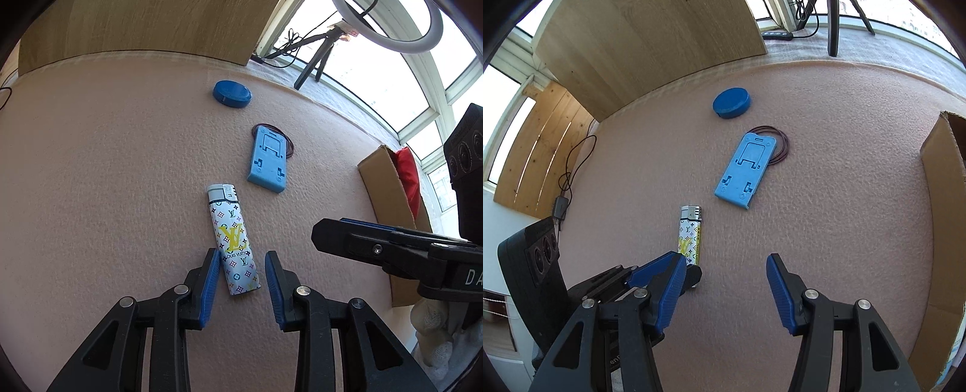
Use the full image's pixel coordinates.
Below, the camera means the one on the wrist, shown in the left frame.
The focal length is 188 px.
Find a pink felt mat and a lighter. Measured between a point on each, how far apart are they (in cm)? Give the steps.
Pink felt mat: at (105, 180), depth ~ 11.2 cm
Lighter: at (233, 237), depth ~ 12.5 cm
Offset in the image plane ~ 10.5 cm
Depth offset = 12.5 - 11.2 = 1.3 cm
Straight-line distance = sqrt(offset in the image plane**2 + depth offset**2) = sqrt(10.5**2 + 1.3**2) = 10.6 cm
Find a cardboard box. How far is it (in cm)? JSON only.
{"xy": [389, 192], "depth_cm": 21.3}
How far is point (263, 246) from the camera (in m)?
0.143
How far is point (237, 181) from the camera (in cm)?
15.8
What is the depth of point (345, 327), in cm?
5.9
